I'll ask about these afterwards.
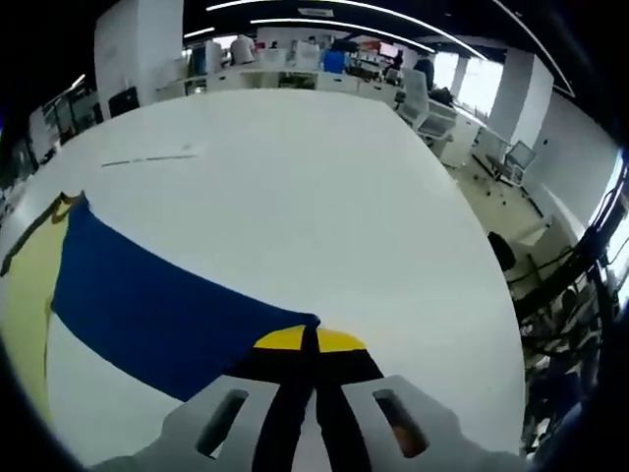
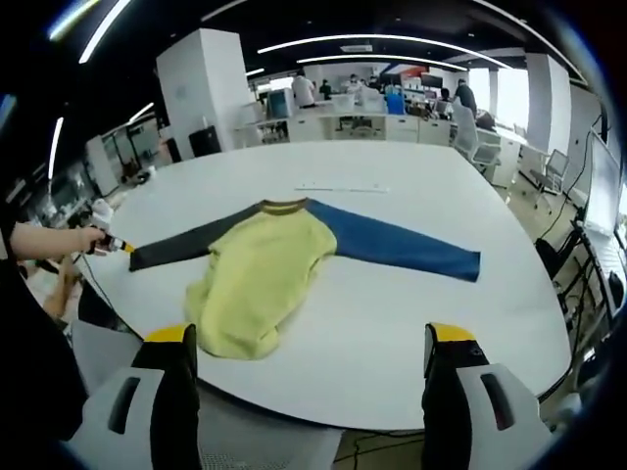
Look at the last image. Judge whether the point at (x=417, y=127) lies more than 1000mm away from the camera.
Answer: yep
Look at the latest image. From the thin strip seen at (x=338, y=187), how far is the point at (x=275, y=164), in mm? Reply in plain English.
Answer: It comes to 385mm.
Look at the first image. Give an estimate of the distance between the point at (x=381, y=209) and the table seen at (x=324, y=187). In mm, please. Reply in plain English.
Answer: About 73mm apart.
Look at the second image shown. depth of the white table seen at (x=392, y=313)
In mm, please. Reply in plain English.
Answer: The white table seen at (x=392, y=313) sits about 289mm away.
